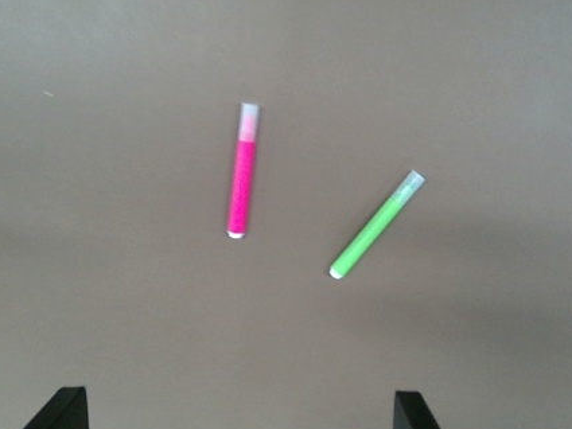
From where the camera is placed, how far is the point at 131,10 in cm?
48.4

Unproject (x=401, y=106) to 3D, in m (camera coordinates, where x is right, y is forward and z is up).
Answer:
(0.111, 0.499, 0.103)

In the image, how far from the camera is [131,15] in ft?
1.591

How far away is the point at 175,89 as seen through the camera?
50.0 centimetres

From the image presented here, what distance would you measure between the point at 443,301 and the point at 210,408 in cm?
28.2

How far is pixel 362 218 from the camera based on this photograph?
526mm

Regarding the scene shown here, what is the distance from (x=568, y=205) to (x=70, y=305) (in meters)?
0.526

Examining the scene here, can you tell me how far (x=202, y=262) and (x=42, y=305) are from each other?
18.4 centimetres

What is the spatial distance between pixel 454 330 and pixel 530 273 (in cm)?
9.8

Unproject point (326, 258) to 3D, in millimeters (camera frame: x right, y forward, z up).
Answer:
(41, 537, -46)

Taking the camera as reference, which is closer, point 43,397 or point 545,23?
point 545,23

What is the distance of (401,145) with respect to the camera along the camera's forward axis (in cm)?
50.8

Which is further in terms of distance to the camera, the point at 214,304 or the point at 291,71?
the point at 214,304

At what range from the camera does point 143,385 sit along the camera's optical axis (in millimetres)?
578

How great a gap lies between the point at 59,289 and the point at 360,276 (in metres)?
0.319

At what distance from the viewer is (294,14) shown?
48.2cm

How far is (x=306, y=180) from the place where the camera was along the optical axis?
0.518 m

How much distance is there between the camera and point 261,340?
56.1cm

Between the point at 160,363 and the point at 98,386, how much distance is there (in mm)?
78

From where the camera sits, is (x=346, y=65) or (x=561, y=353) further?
(x=561, y=353)

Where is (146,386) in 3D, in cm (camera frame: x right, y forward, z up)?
(-15.6, 57.8, -19.2)
